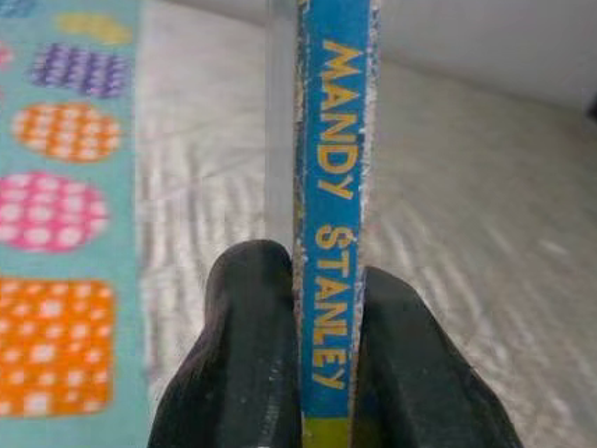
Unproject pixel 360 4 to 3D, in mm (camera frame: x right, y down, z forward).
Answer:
(7, -24, 64)

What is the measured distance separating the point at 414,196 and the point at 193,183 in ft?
1.16

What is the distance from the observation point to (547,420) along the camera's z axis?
1.944ft

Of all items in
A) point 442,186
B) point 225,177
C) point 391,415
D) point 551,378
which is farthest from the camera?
point 442,186

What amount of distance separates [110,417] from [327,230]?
0.41 m

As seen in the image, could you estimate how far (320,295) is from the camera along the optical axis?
2.66 inches

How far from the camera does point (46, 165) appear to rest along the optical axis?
2.055ft

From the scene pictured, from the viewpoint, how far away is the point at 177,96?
0.86 m

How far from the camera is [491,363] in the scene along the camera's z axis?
0.63 metres

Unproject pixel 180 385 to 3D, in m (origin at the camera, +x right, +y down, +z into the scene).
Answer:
(-0.014, 0.019, 0.066)

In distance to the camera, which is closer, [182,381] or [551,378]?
[182,381]

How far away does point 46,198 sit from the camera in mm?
585

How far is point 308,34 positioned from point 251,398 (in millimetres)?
41

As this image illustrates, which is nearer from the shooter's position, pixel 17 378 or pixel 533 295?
pixel 17 378

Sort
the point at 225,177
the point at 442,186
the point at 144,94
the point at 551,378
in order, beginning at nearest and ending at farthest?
1. the point at 551,378
2. the point at 225,177
3. the point at 144,94
4. the point at 442,186

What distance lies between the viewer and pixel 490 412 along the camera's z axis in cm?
6.3

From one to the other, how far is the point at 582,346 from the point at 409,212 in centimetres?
28.1

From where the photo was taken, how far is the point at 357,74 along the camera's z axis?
0.07 m

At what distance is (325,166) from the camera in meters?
0.07

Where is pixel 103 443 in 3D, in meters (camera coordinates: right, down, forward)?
(-0.142, 0.160, 0.404)

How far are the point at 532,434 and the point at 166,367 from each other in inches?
14.43

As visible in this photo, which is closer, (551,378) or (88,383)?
(88,383)
